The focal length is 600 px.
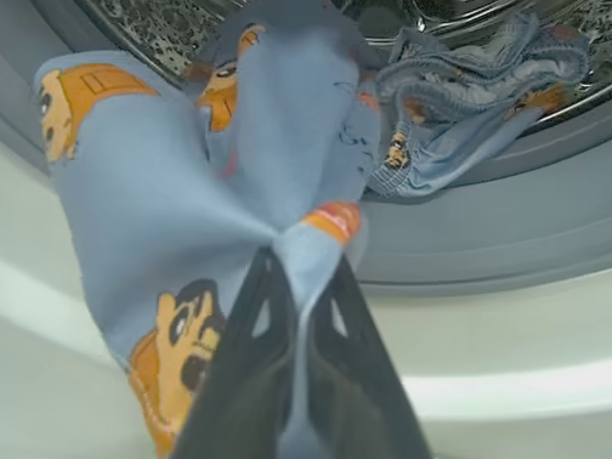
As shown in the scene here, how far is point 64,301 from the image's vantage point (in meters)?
0.295

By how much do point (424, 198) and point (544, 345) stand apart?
0.301ft

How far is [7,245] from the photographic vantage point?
0.272 m

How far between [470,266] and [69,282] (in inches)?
7.28

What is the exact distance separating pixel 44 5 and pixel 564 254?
9.07 inches

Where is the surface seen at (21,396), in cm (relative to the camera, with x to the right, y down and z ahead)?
(-16.8, 9.9, 36.1)

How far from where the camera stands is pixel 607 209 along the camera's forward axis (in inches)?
9.07

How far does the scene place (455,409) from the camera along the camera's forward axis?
311 millimetres

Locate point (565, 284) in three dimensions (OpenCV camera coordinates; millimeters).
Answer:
(111, 24, 254)

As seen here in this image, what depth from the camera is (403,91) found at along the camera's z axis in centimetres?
28.8

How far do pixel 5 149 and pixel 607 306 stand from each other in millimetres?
257

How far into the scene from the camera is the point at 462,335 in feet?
0.949

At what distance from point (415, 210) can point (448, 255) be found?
2.9 centimetres

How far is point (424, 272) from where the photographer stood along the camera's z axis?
0.261m

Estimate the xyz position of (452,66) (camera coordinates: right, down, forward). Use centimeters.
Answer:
(7.4, -8.2, 29.5)

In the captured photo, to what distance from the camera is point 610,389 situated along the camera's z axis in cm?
28.4

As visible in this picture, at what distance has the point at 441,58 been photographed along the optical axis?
0.969 ft
